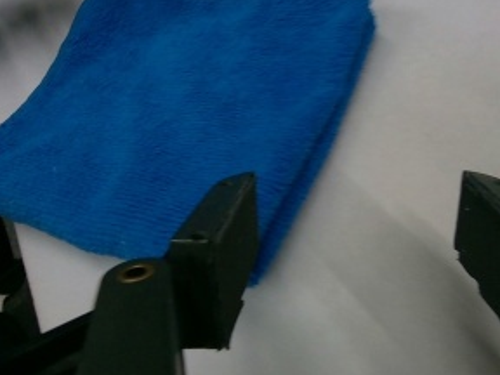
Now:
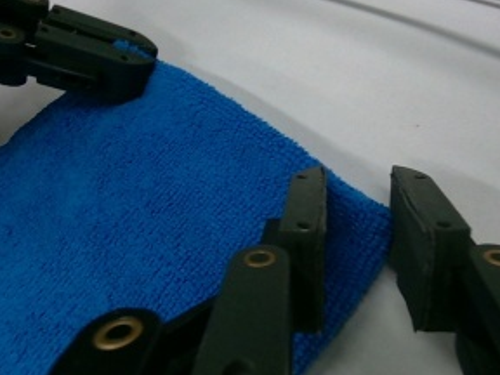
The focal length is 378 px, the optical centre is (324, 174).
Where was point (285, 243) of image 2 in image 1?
on the gripper
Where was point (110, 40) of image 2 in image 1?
moved
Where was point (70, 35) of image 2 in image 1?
moved
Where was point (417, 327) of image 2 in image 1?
on the gripper
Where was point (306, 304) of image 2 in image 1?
on the gripper
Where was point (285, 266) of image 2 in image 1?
on the gripper
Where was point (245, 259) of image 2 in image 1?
on the gripper
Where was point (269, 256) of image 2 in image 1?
on the gripper
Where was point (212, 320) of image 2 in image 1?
on the gripper
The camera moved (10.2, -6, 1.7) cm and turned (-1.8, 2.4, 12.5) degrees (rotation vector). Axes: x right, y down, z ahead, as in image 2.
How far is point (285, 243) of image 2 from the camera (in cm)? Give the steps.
Same point in image 1: it moves with the camera, so can't triangulate
Depth: about 7.1 cm
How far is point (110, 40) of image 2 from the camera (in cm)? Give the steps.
Same point in image 1: it moved, so can't triangulate
Depth: about 15.5 cm
